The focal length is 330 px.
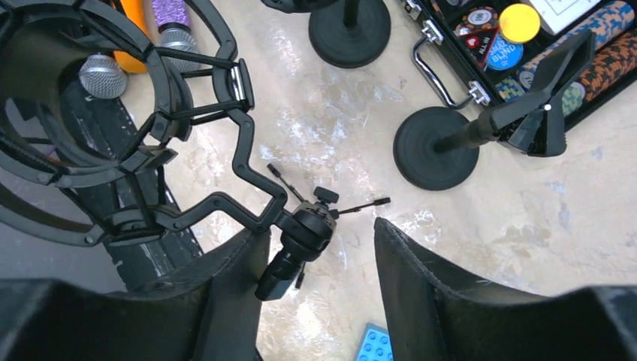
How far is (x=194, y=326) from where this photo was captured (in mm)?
69

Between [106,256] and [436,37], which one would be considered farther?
[106,256]

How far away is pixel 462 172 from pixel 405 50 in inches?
7.06

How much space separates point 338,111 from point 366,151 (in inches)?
2.57

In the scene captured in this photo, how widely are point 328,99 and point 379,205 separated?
6.21 inches

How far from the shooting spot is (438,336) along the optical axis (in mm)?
73

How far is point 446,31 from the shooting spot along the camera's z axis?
39.7 centimetres

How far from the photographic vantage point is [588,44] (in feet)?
0.642

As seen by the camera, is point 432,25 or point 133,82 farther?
point 133,82

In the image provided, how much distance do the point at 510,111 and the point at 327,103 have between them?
0.880 ft

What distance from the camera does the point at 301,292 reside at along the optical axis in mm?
437

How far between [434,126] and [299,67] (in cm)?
19.6

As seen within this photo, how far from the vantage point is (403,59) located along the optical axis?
438 millimetres

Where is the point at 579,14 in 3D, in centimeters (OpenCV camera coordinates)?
(31.9, -21.3, 40.3)

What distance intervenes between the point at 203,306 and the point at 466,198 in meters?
0.417

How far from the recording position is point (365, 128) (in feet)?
1.436

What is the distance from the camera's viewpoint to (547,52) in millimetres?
393

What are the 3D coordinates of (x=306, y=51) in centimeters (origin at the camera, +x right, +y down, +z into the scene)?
(-2.4, -18.1, 44.2)

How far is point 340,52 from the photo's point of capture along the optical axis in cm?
42.7

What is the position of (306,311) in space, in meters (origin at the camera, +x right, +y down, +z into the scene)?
(-0.025, 0.169, 0.436)

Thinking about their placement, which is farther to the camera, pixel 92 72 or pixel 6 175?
pixel 6 175
